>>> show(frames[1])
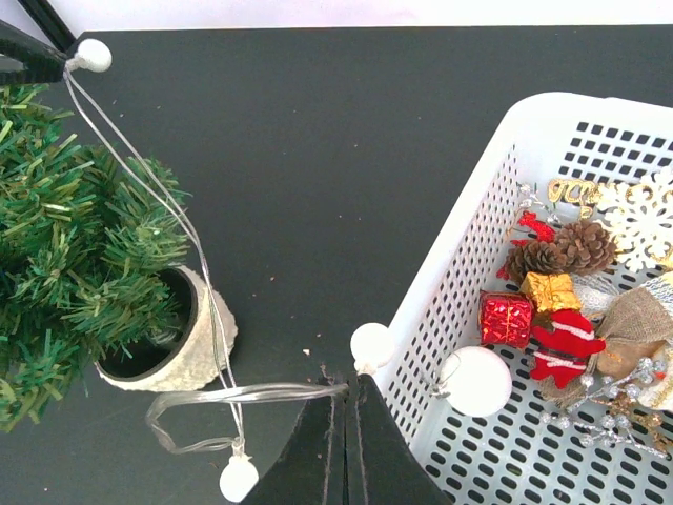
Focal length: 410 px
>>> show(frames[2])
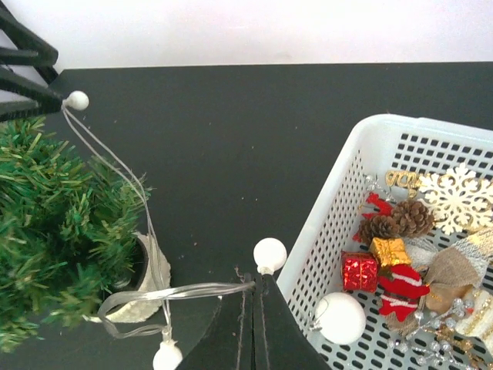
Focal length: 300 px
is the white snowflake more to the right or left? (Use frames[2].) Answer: right
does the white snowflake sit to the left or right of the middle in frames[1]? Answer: right
